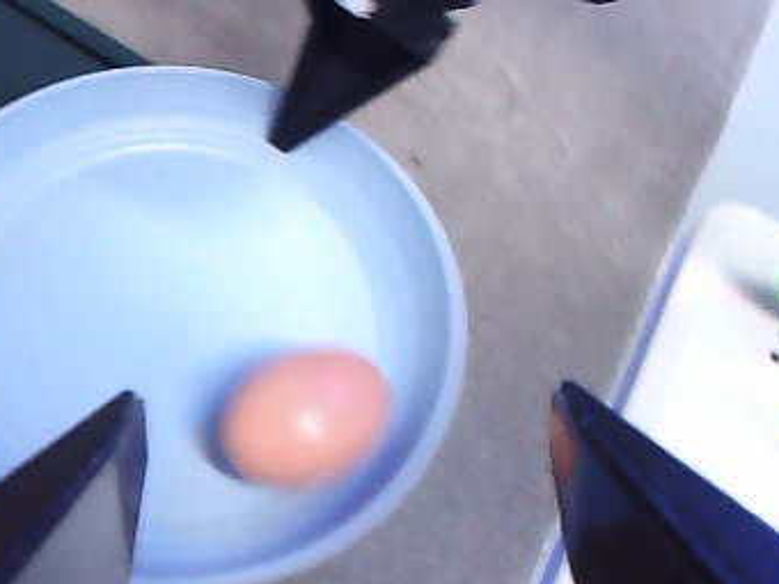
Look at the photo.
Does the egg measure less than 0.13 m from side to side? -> yes
